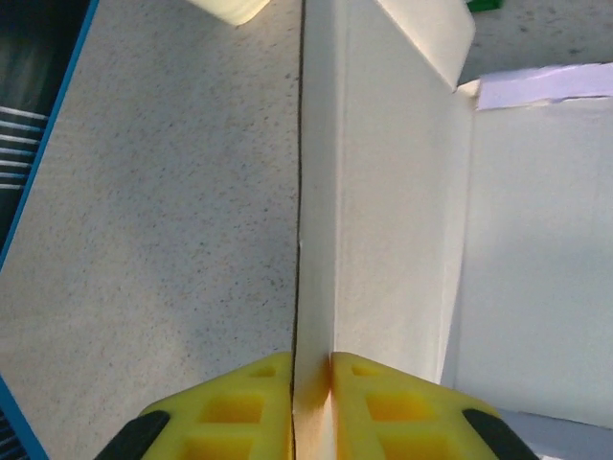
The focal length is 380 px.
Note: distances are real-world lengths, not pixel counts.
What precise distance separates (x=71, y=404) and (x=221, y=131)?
41.9 cm

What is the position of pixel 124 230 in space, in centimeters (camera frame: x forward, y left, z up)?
(40.8, 20.0, 0.4)

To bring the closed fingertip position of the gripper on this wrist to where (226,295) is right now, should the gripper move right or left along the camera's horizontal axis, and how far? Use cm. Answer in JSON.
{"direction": "left", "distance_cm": 7.7}

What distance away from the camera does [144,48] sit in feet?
1.226

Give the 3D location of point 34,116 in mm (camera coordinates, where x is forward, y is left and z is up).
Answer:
(463, 342, 147)

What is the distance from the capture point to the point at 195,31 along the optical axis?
0.342m

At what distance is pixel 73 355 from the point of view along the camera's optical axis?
1.555 feet

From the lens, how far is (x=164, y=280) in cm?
38.6

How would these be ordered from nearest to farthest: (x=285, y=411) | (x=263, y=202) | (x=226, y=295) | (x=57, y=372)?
(x=285, y=411)
(x=263, y=202)
(x=226, y=295)
(x=57, y=372)

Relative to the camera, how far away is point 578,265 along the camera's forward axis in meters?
0.198

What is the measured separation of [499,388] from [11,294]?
62.7 cm

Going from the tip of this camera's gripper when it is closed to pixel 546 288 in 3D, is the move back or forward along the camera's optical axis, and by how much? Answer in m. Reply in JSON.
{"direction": "forward", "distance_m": 0.115}

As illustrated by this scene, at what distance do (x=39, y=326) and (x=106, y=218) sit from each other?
216 millimetres

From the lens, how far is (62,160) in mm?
453

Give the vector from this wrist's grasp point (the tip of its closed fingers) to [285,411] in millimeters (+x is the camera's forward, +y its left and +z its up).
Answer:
(-26, 5, 3)

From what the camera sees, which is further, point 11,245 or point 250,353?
point 11,245

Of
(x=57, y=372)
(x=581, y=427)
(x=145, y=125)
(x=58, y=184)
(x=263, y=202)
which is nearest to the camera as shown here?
(x=581, y=427)

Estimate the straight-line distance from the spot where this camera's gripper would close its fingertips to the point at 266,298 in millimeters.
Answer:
240

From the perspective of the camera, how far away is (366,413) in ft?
0.207

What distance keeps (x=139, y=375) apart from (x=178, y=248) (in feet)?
0.529

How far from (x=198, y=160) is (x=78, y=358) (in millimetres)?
318

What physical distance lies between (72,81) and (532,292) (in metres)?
0.503

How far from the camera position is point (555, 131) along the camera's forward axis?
0.693 feet

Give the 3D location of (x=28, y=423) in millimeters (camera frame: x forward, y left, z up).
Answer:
(548, 413, -279)

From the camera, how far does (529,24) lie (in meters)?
0.225

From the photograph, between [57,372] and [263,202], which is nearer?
[263,202]
